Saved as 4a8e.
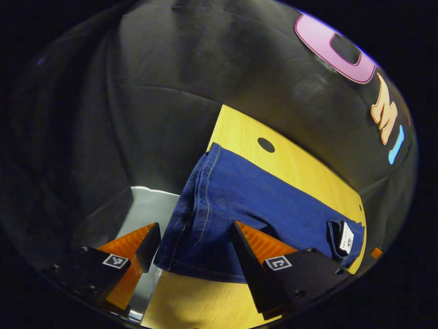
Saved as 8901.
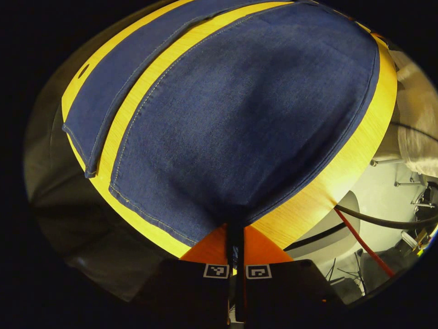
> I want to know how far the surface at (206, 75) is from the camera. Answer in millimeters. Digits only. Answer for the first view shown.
343
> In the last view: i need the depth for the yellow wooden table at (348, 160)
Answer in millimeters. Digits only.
100
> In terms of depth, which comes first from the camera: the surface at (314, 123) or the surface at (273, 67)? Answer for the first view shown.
surface at (273, 67)
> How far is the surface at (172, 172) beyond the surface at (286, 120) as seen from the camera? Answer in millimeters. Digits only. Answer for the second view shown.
29
